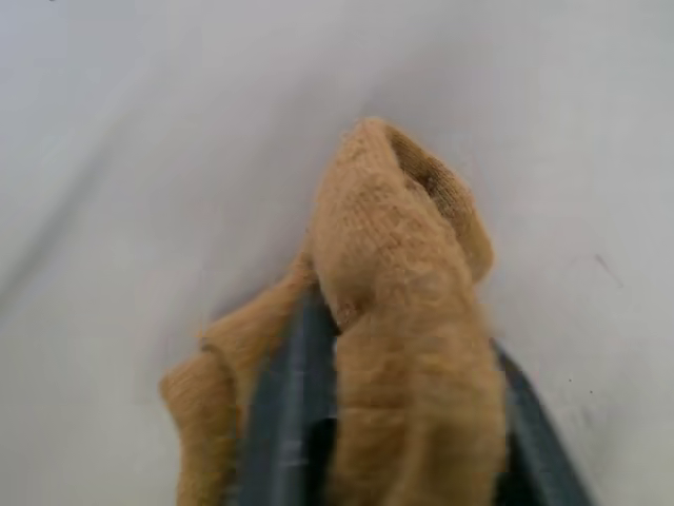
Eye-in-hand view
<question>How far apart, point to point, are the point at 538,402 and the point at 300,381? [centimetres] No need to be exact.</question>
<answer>4</answer>
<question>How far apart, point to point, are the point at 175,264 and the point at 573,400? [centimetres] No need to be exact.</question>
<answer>10</answer>
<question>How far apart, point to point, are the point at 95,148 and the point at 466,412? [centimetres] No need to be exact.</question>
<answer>11</answer>
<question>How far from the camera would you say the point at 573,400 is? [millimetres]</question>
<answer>95</answer>
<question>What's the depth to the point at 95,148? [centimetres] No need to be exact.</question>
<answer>11</answer>
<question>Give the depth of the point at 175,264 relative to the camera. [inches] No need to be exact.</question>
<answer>4</answer>
